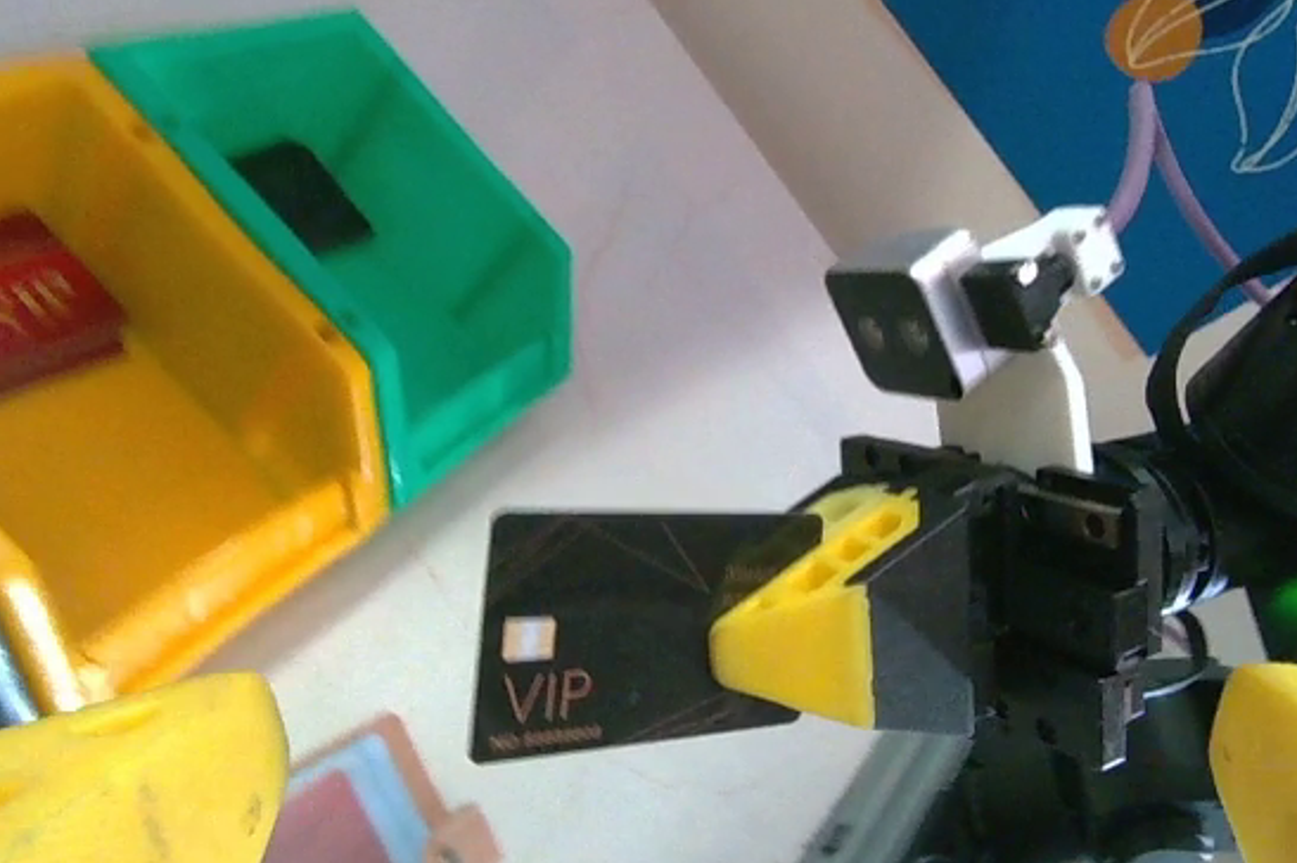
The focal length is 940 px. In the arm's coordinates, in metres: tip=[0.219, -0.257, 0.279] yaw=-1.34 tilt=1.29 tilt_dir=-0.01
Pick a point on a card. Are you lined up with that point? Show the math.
Card: at (601, 605)
Going straight down, the gripper lands: below the picture
Error right in the picture ≈ 0.035 m
Error up in the picture ≈ 0.065 m
Picture right, in the arm's axes = (cos(yaw), sin(yaw)) = (cos(-1.34), sin(-1.34)) = (0.229, -0.973)
Picture up, in the arm's axes = (-sin(yaw), cos(yaw)) = (0.973, 0.229)
Move = error right × picture right + error up × picture up = 0.035 × (0.229, -0.973) + 0.065 × (0.973, 0.229) = (0.071, -0.019) m
New position = tip + move = (0.219, -0.257) + (0.071, -0.019) = (0.290, -0.276) m
Distance to move = √(0.071² + (-0.019)²) = 0.073 m
Lined up (within 0.02 m)? 0.073 ≥ 0.02, so no
